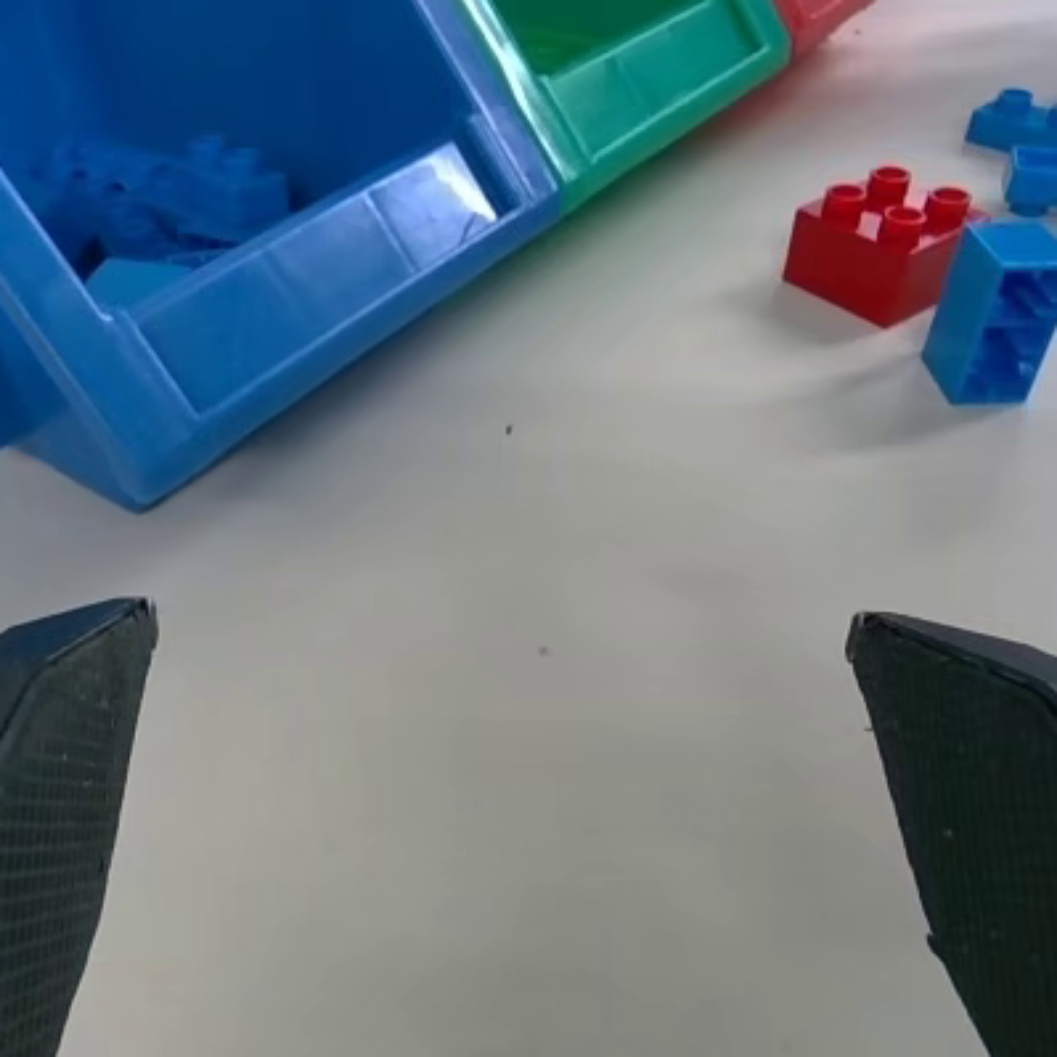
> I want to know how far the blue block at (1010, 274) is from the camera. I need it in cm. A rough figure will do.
~21 cm
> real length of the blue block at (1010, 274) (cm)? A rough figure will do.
~4 cm
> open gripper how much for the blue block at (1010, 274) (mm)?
~24 mm
